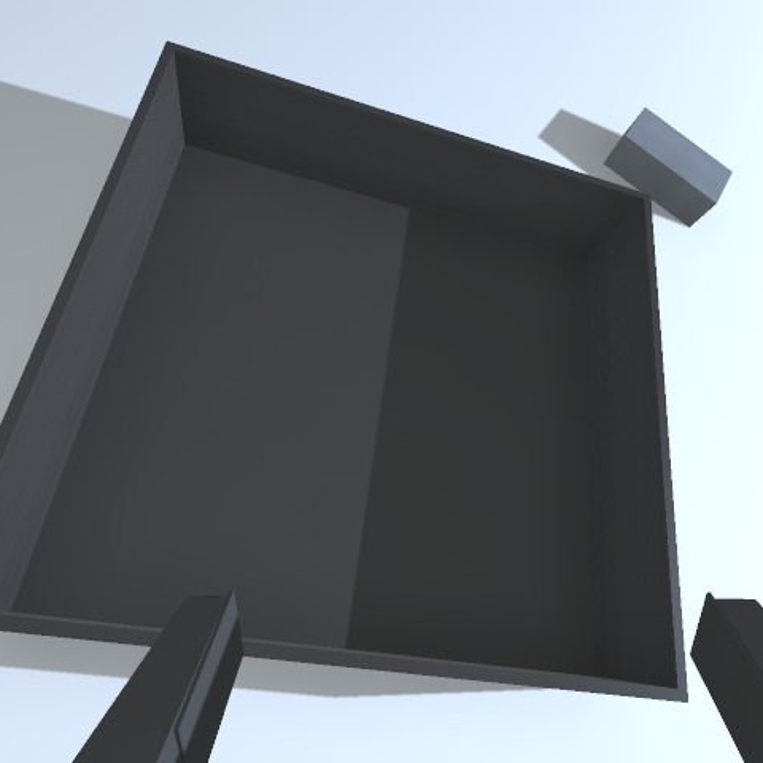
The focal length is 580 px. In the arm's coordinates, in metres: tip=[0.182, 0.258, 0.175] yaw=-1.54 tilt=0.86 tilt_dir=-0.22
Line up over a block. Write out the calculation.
Block: pixel (668, 167)
Going straight down, the gripper lands at: (334, 623)
Offset right in the image ≈ 0.221 m
Offset up in the image ≈ 0.307 m
Image right, in the arm's axes = (cos(yaw), sin(yaw)) = (cos(-1.54), sin(-1.54)) = (0.031, -1.000)
Image up, in the arm's axes = (-sin(yaw), cos(yaw)) = (1.000, 0.031)
Move = offset right × image right + offset up × image up = 0.221 × (0.031, -1.000) + 0.307 × (1.000, 0.031) = (0.314, -0.211) m
New position = tip + move = (0.182, 0.258) + (0.314, -0.211) = (0.496, 0.047) m
Distance to move = √(0.314² + (-0.211)²) = 0.378 m
Lined up before moving (within 0.02 m)? 0.378 ≥ 0.02, so no
